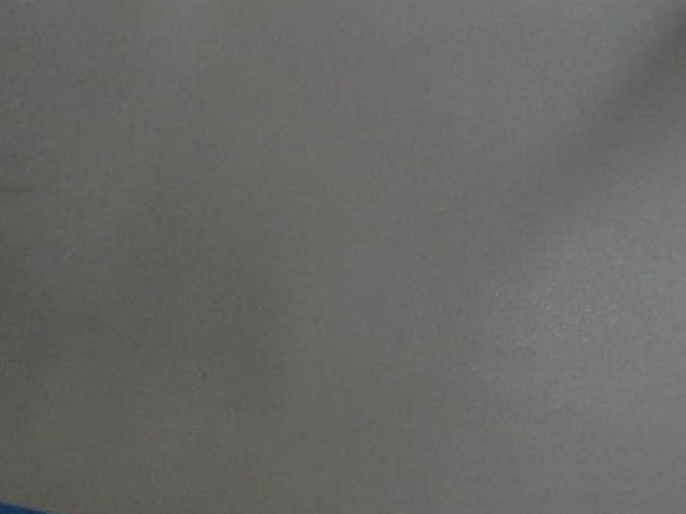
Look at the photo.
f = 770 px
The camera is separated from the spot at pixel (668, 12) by 16.0in.
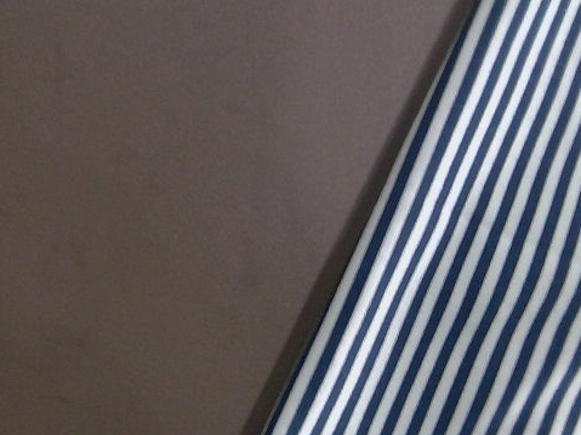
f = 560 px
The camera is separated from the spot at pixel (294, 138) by 6.1in.
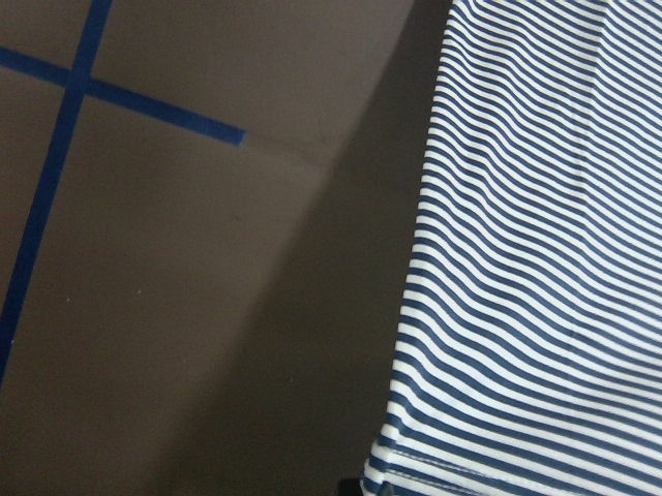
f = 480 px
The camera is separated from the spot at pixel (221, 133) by 10.8in.
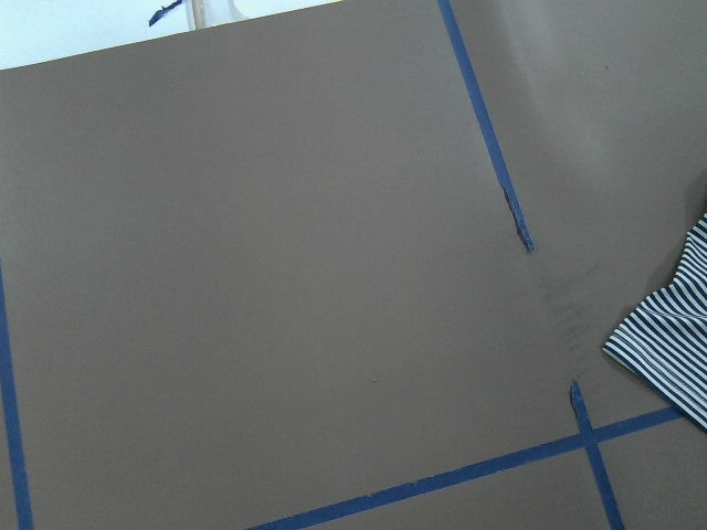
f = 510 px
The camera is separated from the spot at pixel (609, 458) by 15.0in.
